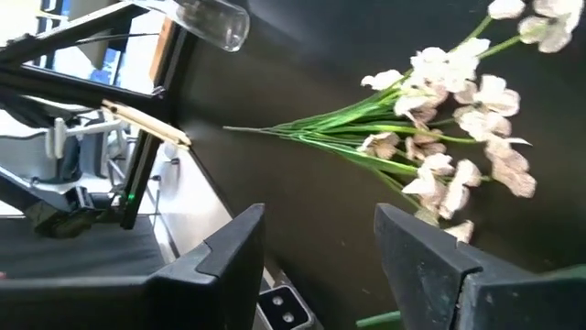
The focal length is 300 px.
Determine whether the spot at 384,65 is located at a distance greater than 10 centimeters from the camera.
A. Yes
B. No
A.
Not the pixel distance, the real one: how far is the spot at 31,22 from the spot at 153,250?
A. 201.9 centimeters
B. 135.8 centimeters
A.
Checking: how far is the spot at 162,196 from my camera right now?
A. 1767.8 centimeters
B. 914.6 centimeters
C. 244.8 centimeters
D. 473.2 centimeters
C.
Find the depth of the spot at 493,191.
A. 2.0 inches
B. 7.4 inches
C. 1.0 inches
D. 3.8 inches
B.
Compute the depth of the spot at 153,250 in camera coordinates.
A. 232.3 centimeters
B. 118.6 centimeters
A.
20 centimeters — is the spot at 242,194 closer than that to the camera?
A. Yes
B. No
B.
